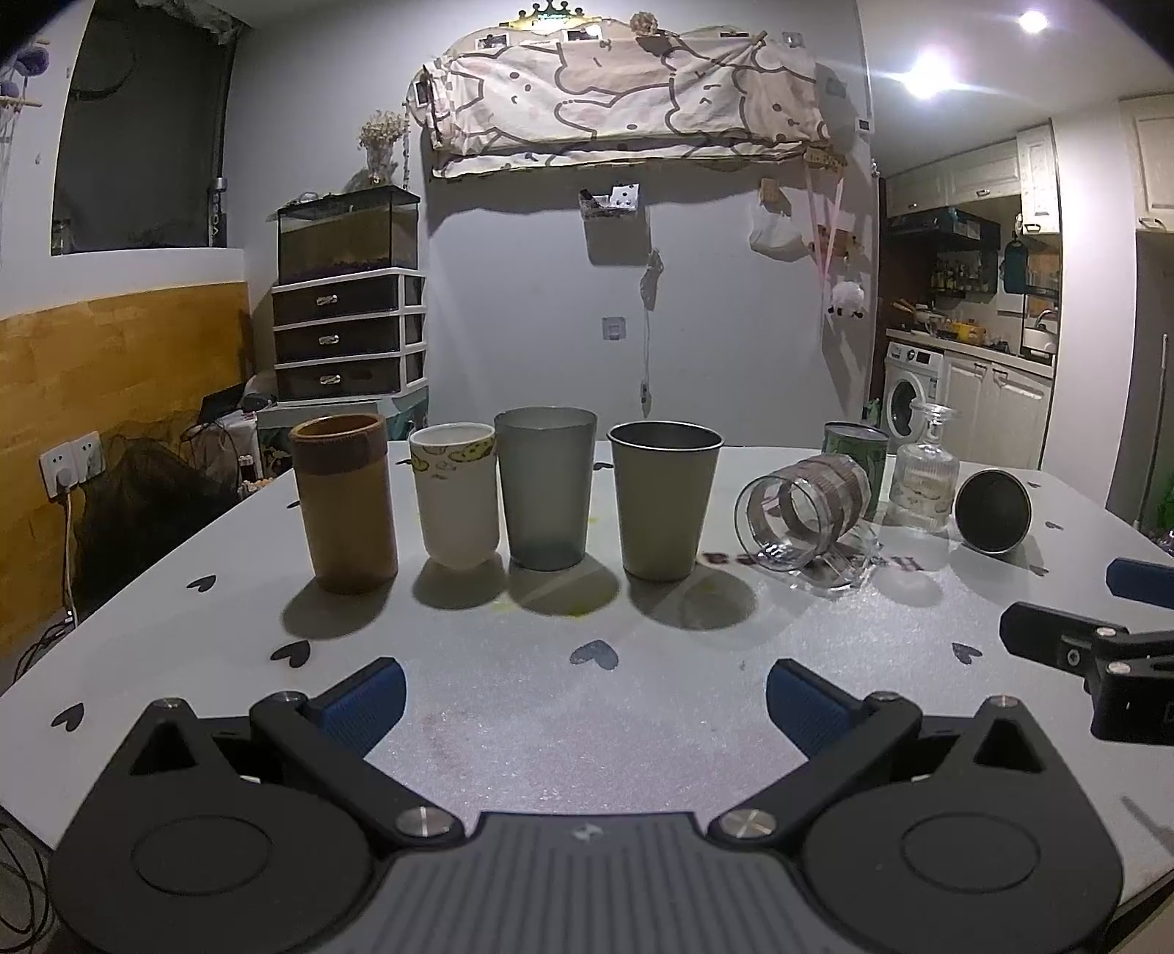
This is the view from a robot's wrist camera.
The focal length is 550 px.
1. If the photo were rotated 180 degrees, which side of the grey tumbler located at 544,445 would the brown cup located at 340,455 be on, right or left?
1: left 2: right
2
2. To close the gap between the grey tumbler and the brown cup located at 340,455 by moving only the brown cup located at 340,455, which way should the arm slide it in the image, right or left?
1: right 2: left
1
